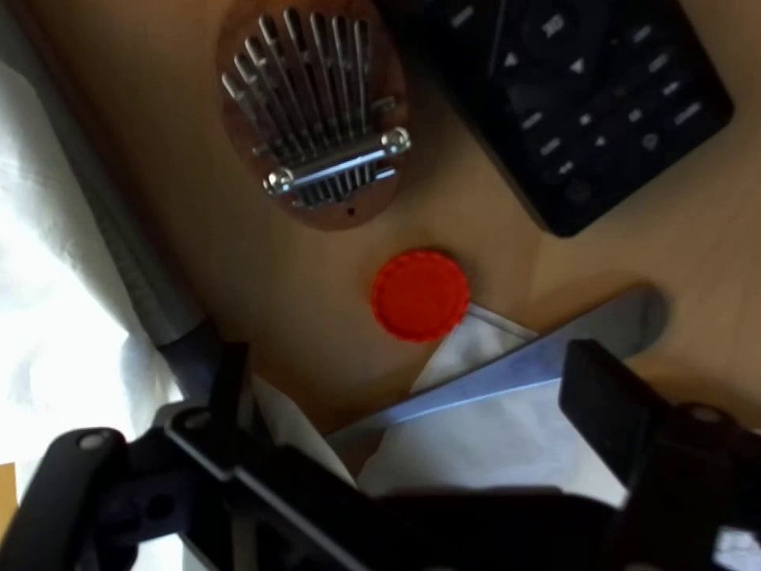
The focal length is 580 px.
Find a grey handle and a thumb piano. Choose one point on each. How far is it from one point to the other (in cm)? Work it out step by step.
Grey handle: at (107, 214), depth ≈ 15.9 cm
Thumb piano: at (313, 119), depth ≈ 15.4 cm
Difference in the image plane ≈ 6.1 cm
Depth difference = 15.9 - 15.4 = 0.5 cm
Total distance = √(difference in the image plane² + depth difference²) = √(6.1² + 0.5²) = 6.1 cm
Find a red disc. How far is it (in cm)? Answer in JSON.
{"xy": [420, 295], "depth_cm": 19.0}
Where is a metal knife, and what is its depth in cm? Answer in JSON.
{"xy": [503, 369], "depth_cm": 19.8}
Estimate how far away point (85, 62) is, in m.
0.168
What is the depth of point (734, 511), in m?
0.112
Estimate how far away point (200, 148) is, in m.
0.177
